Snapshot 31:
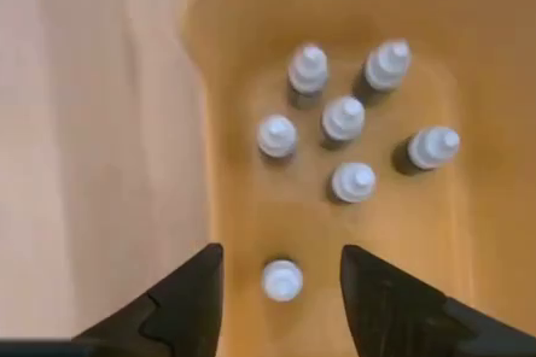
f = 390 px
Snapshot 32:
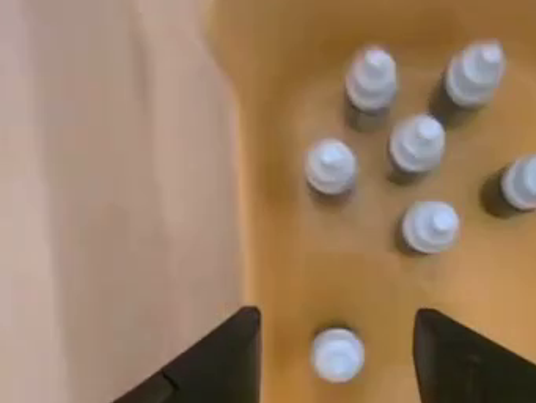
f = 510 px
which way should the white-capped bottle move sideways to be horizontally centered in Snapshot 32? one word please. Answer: Left
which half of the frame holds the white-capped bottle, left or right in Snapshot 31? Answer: Right
